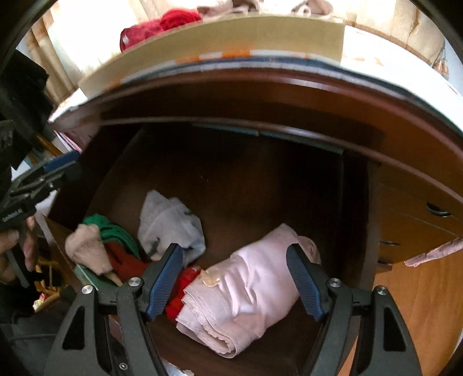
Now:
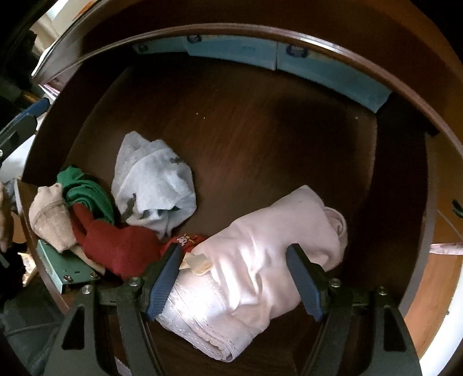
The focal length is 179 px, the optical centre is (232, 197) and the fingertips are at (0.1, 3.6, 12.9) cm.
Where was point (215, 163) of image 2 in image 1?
[218, 214]
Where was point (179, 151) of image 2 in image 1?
[190, 206]
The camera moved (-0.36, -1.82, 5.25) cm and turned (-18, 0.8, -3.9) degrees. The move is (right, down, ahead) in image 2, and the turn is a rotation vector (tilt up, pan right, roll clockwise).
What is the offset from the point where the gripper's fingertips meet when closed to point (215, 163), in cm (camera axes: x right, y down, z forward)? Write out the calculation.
Match in image 1: (218, 214)
Lens distortion: small
Corrected for the turn = (218, 214) rotated by (18, -0.8, 3.9) degrees = (216, 156)
Disparity in y = 156 - 163 = -7 px, too small to triangulate
Estimated depth ≈ 15.5 cm
Right of the camera = (x - centre x) * depth / focal length = (215 - 232) * 15.5 / 179 = -1.5 cm
Down from the camera = (y - centre y) * depth / focal length = (163 - 197) * 15.5 / 179 = -2.9 cm
From the fingertips = (right, down, depth) - fingertips = (-1.5, -2.9, 15.5) - (0.1, 3.6, 12.9) = (-1.6, -6.5, 2.6) cm
Between the fingers? no
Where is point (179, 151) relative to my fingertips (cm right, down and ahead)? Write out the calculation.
Match in image 1: (190, 206)
Lens distortion: small
Corrected for the turn = (190, 206) rotated by (18, -0.8, 3.9) degrees = (187, 145)
Disparity in x = 187 - 179 = 8 px, too small to triangulate
Estimated depth ≈ 16.1 cm
Right of the camera ≈ -5.1 cm
Down from the camera ≈ -4.4 cm
From the fingertips = (right, down, depth) - fingertips = (-5.1, -4.4, 16.1) - (0.1, 3.6, 12.9) = (-5.2, -8.0, 3.2) cm
Between the fingers? no
